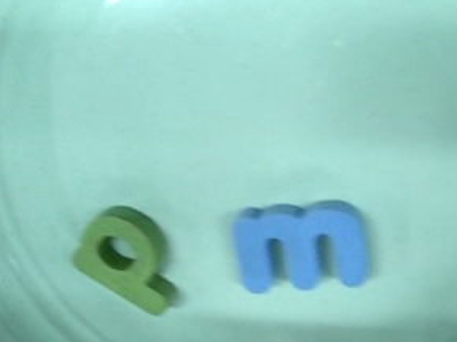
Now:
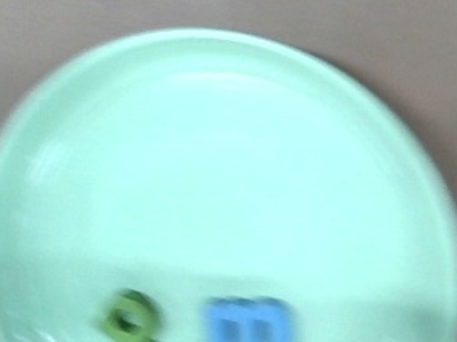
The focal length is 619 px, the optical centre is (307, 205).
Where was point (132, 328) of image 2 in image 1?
[126, 263]
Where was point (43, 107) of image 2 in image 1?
out of view
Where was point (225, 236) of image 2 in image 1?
[258, 111]
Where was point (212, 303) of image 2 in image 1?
[244, 216]
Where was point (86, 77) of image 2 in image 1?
out of view
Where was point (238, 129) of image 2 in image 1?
out of view
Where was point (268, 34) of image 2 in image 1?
out of view
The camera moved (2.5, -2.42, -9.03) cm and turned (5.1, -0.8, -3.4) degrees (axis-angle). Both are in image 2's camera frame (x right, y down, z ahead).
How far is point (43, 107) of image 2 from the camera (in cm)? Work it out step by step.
In image 1: out of view, so can't triangulate
Estimated depth ≈ 24.0 cm
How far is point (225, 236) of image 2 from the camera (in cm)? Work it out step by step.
In image 1: (258, 111)
Lens distortion: small
Corrected for the turn = (258, 111) rotated by (-5.1, 0.8, 3.4) degrees = (271, 164)
Shift in y = 164 - 236 = -72 px
Pixels from centre = 164 - 205 = -41 px
Depth = (focal length * move down - pixels from centre * move ahead) / shift = (619 * (-2.42) - (-41) * (-9.03)) / (-72) = (-1497.98 - 370.23) / (-72) = -1868.21 / (-72) = 25.9 cm
